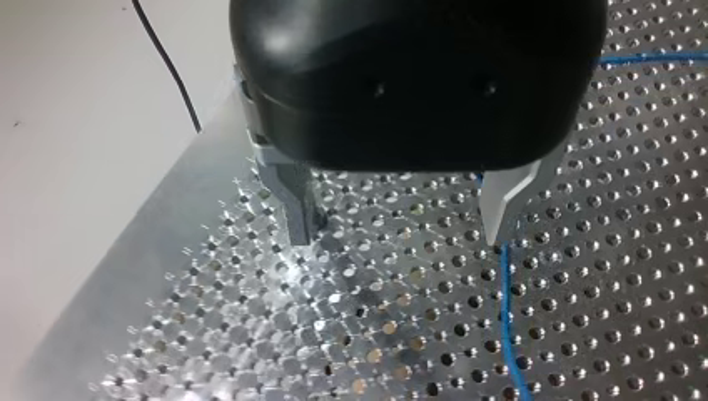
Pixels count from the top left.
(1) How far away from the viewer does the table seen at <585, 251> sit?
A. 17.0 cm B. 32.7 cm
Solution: B.
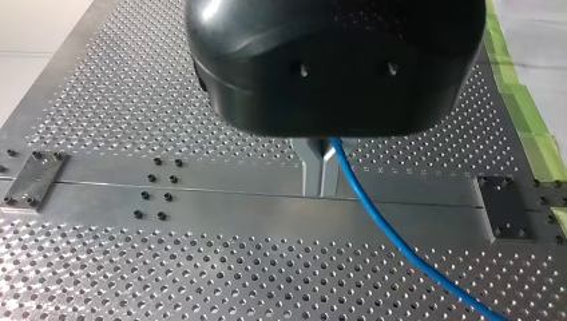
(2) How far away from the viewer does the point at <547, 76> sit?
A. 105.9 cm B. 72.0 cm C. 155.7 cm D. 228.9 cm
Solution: B.
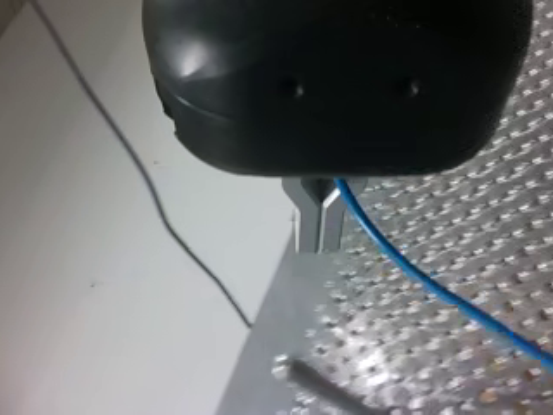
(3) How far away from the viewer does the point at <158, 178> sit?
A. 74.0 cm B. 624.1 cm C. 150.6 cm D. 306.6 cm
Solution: C.
